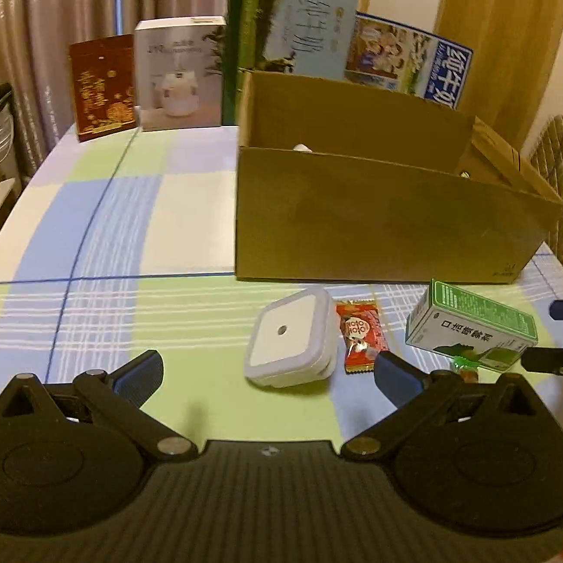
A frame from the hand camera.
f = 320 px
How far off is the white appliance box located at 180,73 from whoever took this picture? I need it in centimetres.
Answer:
41.3
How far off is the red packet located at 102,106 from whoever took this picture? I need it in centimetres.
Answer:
42.0
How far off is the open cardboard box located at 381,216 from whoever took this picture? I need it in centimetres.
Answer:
23.7
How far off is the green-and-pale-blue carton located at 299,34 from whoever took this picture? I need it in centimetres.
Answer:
39.6
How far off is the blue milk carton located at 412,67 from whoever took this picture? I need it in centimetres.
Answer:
48.1
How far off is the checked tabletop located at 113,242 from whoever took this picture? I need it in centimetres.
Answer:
30.8
